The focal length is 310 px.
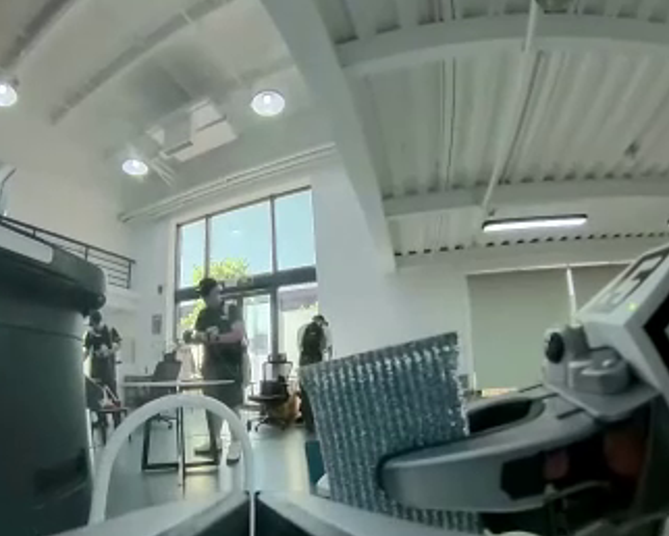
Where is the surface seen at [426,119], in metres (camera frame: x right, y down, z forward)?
(0.773, -1.197, 2.555)

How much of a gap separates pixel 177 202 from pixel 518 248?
685.9cm

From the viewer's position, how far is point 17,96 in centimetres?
339.1

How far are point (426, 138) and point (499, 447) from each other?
3027 mm

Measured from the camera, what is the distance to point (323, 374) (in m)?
0.166

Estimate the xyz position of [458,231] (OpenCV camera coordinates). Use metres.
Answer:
(1.829, -0.560, 4.775)

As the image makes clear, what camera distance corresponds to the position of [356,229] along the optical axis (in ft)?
18.933

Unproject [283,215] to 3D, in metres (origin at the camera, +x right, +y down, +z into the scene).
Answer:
(-0.998, -1.092, 6.359)

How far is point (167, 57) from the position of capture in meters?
3.839

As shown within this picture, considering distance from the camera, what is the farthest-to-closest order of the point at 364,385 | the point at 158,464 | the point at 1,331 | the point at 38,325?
the point at 158,464 > the point at 38,325 > the point at 1,331 > the point at 364,385

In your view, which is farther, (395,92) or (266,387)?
(266,387)

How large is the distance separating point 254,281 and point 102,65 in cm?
469.1

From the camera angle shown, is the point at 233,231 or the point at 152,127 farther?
the point at 233,231

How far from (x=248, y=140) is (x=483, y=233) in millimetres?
4459

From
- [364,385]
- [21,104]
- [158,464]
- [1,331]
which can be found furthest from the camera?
[21,104]

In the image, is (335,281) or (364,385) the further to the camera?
(335,281)

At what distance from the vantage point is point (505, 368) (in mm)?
5004

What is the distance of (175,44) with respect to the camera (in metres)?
3.670

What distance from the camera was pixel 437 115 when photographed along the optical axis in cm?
250.3

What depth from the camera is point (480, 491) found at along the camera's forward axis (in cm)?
11.2

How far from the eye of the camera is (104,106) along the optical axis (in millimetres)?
4415

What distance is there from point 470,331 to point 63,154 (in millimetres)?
8359

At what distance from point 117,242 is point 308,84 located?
23.297ft
